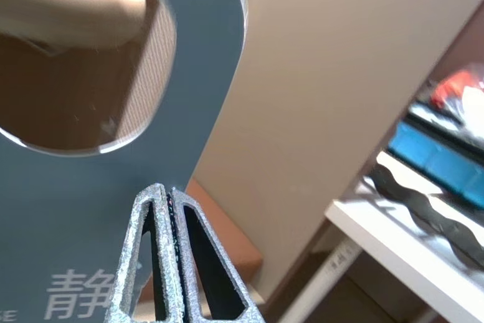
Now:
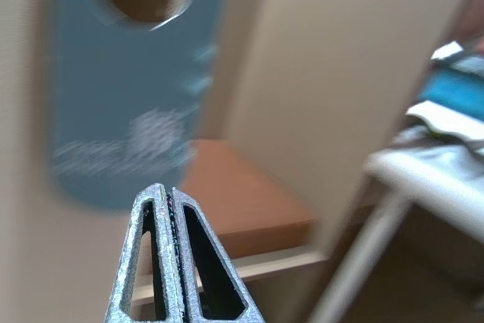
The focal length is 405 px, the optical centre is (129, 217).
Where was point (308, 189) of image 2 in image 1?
[259, 227]
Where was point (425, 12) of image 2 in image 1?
[399, 66]
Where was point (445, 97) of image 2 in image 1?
[397, 148]
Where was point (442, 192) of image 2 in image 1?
[395, 257]
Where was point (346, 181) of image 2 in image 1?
[299, 225]
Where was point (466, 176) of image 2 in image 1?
[416, 237]
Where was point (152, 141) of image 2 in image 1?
[68, 302]
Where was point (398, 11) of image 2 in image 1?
[372, 59]
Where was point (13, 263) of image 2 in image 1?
out of view
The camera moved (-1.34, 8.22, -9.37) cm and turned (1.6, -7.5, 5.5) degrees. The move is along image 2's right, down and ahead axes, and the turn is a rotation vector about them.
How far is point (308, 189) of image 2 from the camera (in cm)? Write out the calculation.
Match in image 1: (259, 227)
Lens distortion: small
Corrected for the turn = (259, 227) rotated by (-1.6, 7.5, -5.5) degrees = (321, 223)
Disparity in y = 223 - 189 = 34 px
Pixels from centre = 223 - 217 = 6 px
Depth = (focal length * move down - pixels from centre * move ahead) / disparity = (405 * 8.22 - 6 * (-9.37)) / 34 = (3329.1 - (-56.22)) / 34 = 3385.32 / 34 = 99.6 cm
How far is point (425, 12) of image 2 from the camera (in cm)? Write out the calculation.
Match in image 1: (399, 66)
Lens distortion: too large to triangulate
Depth by eye ≈ 72.1 cm
